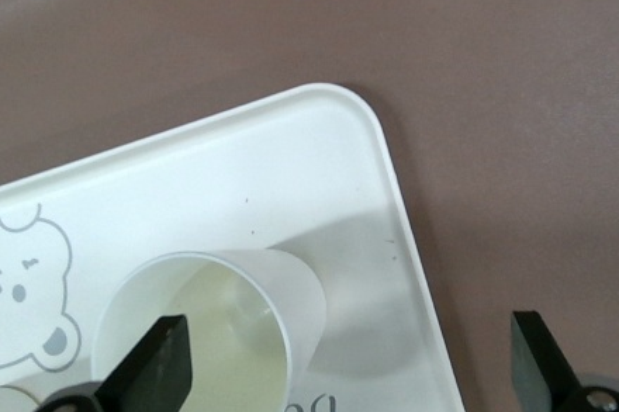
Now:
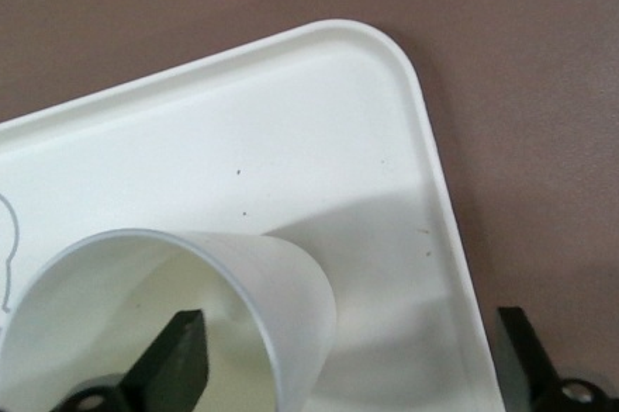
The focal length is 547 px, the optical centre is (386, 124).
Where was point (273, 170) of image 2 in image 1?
[274, 198]
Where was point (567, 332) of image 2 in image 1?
[499, 313]
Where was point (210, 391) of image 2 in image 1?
[232, 368]
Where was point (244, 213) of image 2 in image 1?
[252, 232]
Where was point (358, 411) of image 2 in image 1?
[344, 380]
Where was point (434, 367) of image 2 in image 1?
[400, 344]
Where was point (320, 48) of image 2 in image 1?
[306, 103]
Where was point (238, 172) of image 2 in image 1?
[246, 200]
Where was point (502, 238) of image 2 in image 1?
[449, 244]
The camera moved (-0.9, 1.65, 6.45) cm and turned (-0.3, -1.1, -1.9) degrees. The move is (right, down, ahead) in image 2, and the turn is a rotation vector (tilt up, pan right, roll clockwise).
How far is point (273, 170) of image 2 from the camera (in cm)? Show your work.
Match in image 1: (274, 198)
Lens distortion: small
Corrected for the turn = (274, 198) rotated by (0.3, 1.1, 1.9) degrees = (283, 191)
Disparity in y = 191 - 170 = 21 px
Pixels from centre = 191 - 124 = 67 px
Depth = (focal length × move down - pixels from centre × move ahead) / disparity = (547 × 1.65 - 67 × 6.45) / 21 = (902.55 - 432.15) / 21 = 470.4 / 21 = 22.4 cm
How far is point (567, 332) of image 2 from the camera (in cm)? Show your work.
Match in image 1: (499, 313)
Lens distortion: small
Corrected for the turn = (499, 313) rotated by (0.3, 1.1, 1.9) degrees = (503, 314)
Disparity in x = 503 - 567 = -64 px
Pixels from centre = 503 - 386 = 117 px
Depth = (focal length × move right - pixels from centre × move ahead) / disparity = (547 × (-0.9) - 117 × 6.45) / (-64) = (-492.3 - 754.65) / (-64) = -1246.95 / (-64) = 19.5 cm
